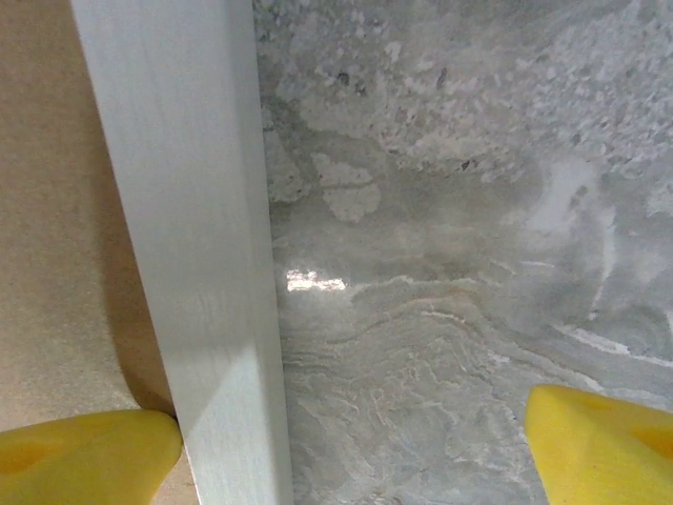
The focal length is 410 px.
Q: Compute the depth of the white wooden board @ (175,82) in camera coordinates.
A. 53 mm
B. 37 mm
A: A.
